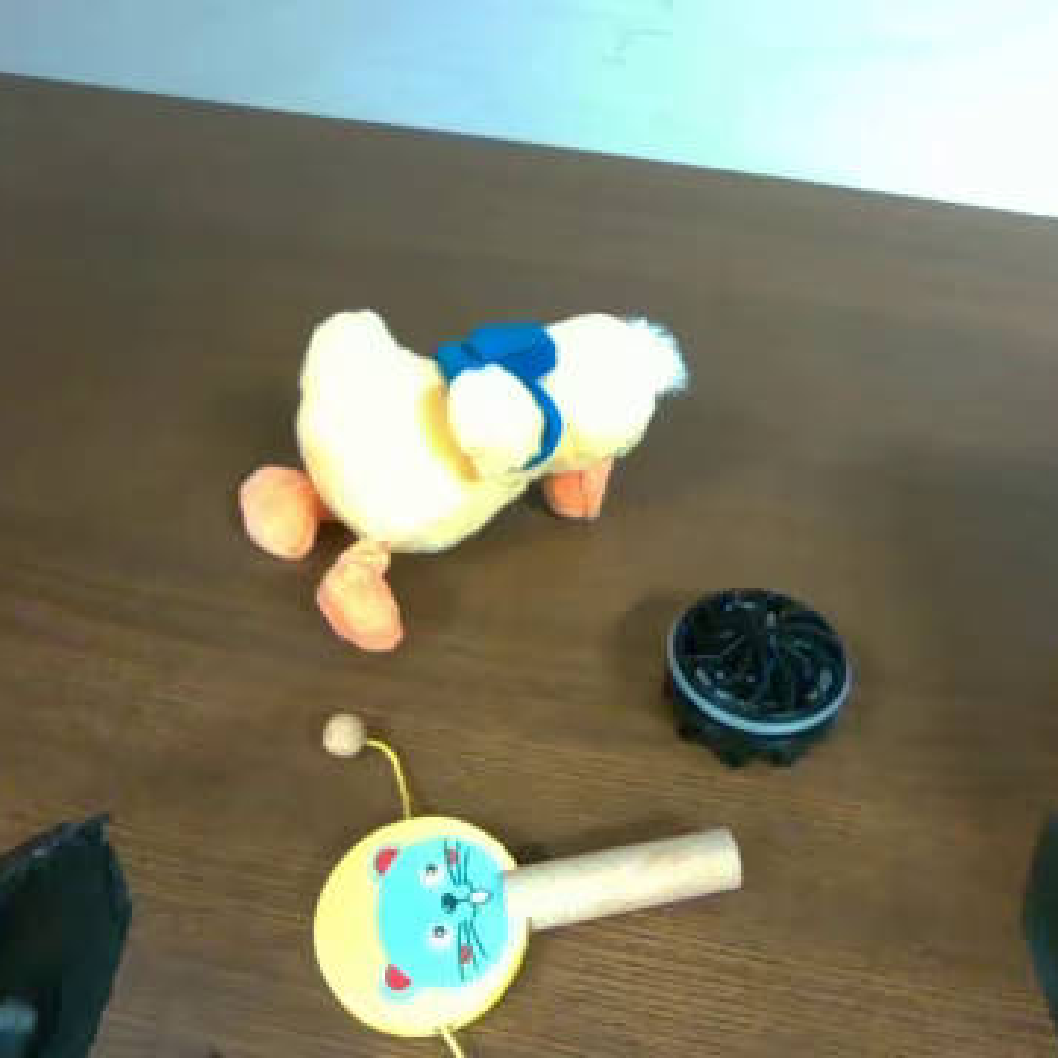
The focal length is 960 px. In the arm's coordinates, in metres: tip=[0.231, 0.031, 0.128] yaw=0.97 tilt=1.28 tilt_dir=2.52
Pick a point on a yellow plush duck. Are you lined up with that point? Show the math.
Yellow plush duck: pixel (439, 430)
Where the gripper would land if lowered straight down: below the picture
Offset right in the picture ≈ -0.035 m
Offset up in the picture ≈ 0.178 m
Picture right, in the arm's axes = (cos(yaw), sin(yaw)) = (cos(0.97), sin(0.97)) = (0.565, 0.825)
Picture up, in the arm's axes = (-sin(yaw), cos(yaw)) = (-0.825, 0.565)
Move = offset right · picture right + offset up · picture up = -0.035 · (0.565, 0.825) + 0.178 · (-0.825, 0.565) = (-0.167, 0.072) m
New position = tip + move = (0.231, 0.031) + (-0.167, 0.072) = (0.064, 0.103) m
Length of the move = √((-0.167)² + 0.072²) = 0.182 m
Lined up (within 0.02 m)? 0.182 ≥ 0.02, so no
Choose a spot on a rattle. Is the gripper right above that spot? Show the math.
Rattle: pixel (433, 906)
Where the gripper would land if lowered straight down: below the picture
Offset right in the picture ≈ -0.023 m
Offset up in the picture ≈ 0.055 m
Picture right, in the arm's axes = (cos(yaw), sin(yaw)) = (cos(0.97), sin(0.97)) = (0.565, 0.825)
Picture up, in the arm's axes = (-sin(yaw), cos(yaw)) = (-0.825, 0.565)
Move = offset right · picture right + offset up · picture up = -0.023 · (0.565, 0.825) + 0.055 · (-0.825, 0.565) = (-0.058, 0.012) m
New position = tip + move = (0.231, 0.031) + (-0.058, 0.012) = (0.173, 0.043) m
Length of the move = √((-0.058)² + 0.012²) = 0.059 m
Lined up (within 0.02 m)? 0.059 ≥ 0.02, so no
